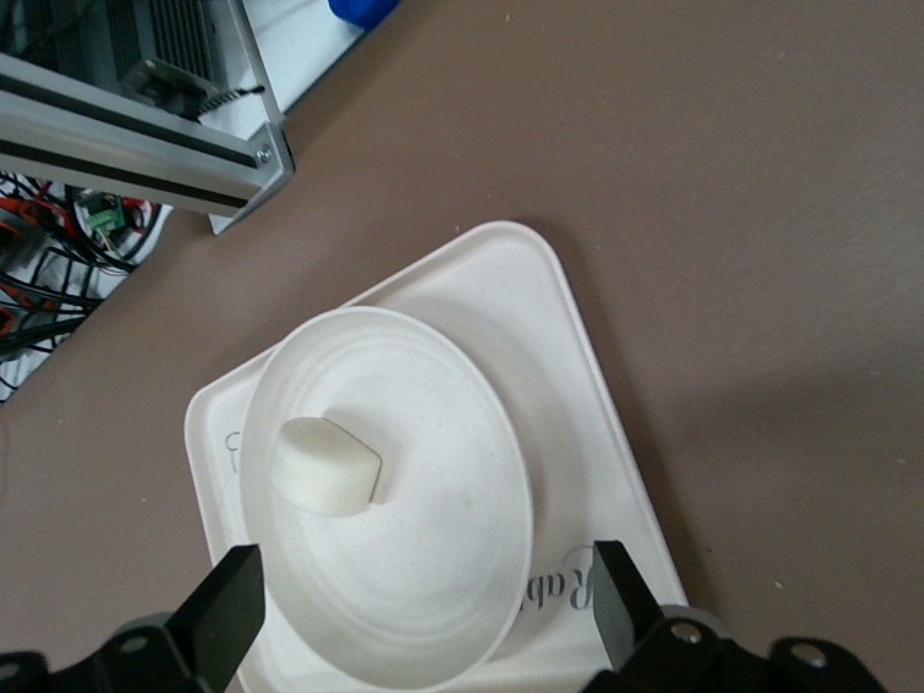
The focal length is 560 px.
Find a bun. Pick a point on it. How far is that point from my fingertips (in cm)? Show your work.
Where the fingertips would meet: at (428, 552), depth ≈ 16.4 cm
Bun: at (329, 465), depth ≈ 27.5 cm
Ahead = object depth - fingertip depth = 27.5 - 16.4 = 11.1 cm
Right of the fingertips ≈ -5.6 cm
Down from the fingertips ≈ -0.2 cm
Straight-line distance = √(ahead² + right² + down²) = √(11.1² + (-5.6)² + (-0.2)²) = 12.4 cm
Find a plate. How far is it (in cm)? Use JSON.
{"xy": [448, 506], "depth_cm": 28.6}
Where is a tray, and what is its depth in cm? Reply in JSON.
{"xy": [556, 332], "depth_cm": 25.5}
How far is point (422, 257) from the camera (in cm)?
29.9
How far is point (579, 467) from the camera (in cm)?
25.1
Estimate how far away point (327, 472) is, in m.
0.274
